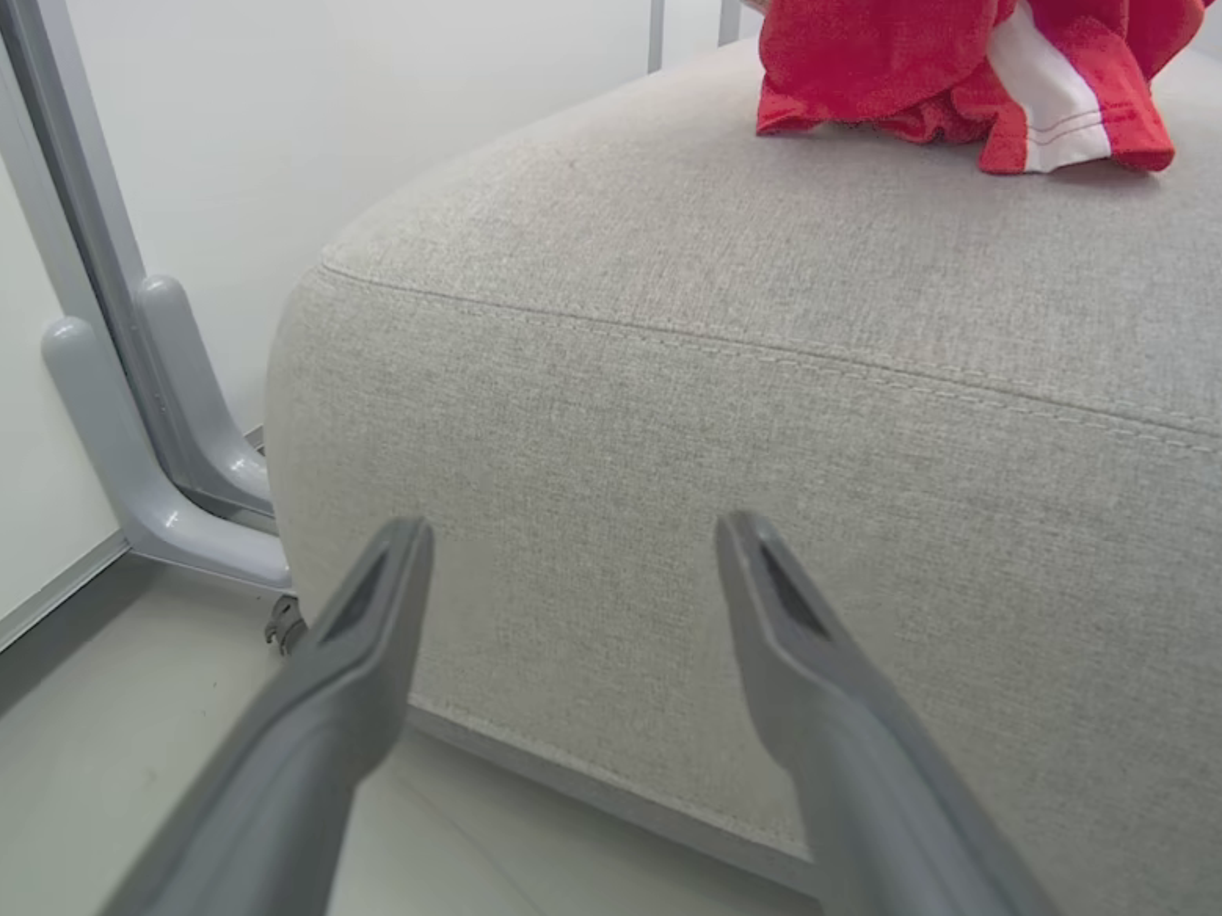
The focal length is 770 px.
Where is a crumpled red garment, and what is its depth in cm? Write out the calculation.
Position in the image: (891, 47)
Edge pixels: (761, 57), (1175, 57)
Apparent span = 1175 - 761 = 414 px
Actual span ≈ 16.3 cm
Depth = focal length * actual span / apparent span = 770 * 16.3 / 414 = 30.3 cm
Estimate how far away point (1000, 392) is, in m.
0.226
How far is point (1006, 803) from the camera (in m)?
0.261
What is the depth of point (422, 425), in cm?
30.1
